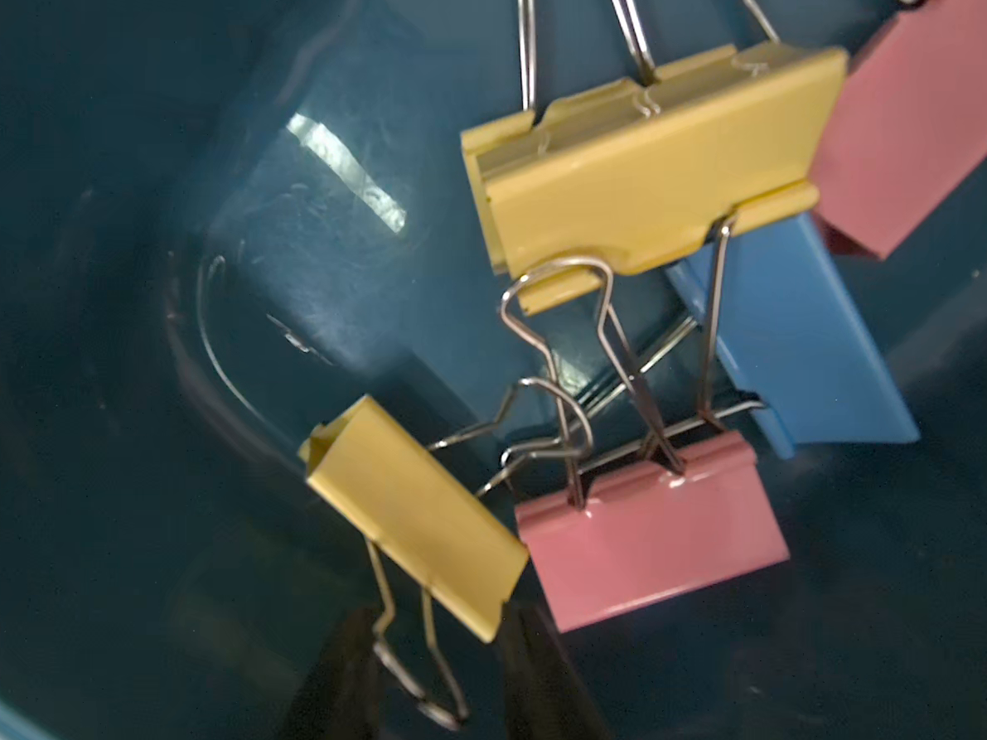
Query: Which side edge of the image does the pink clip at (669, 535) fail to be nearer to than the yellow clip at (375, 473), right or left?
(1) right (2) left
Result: 2
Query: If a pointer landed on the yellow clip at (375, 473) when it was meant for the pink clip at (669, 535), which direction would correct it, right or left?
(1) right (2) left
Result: 1
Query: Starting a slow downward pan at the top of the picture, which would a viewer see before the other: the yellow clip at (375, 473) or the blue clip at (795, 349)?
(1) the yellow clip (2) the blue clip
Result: 2
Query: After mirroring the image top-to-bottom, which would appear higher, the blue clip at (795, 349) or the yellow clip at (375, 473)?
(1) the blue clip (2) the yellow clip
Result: 2
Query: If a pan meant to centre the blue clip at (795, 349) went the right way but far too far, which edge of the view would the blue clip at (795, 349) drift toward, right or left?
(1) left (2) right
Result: 1
